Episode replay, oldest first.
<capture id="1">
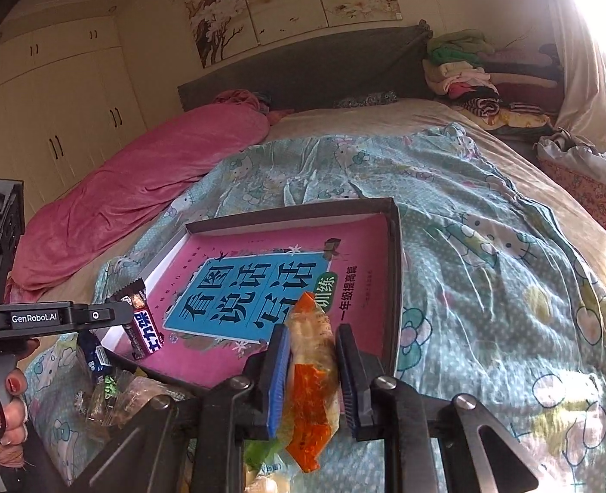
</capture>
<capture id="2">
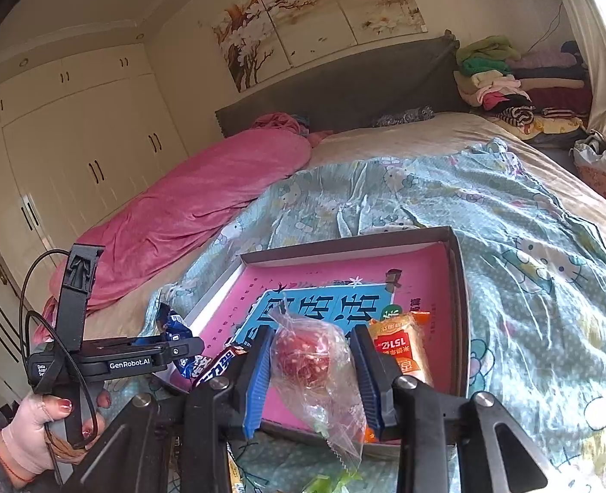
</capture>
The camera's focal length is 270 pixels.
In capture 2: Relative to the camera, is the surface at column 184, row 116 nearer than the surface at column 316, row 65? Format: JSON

{"result": false}

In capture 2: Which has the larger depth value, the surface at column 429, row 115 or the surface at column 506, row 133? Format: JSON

{"result": "surface at column 429, row 115"}

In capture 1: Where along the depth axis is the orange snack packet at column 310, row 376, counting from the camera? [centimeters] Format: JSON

{"result_cm": 9.8}

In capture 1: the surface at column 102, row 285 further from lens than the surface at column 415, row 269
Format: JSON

{"result": true}

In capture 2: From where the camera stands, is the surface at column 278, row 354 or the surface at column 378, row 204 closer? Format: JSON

{"result": "surface at column 278, row 354"}

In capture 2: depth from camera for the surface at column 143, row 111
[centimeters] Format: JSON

{"result_cm": 224.0}

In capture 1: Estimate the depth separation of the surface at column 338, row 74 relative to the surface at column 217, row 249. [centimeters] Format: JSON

{"result_cm": 126.2}

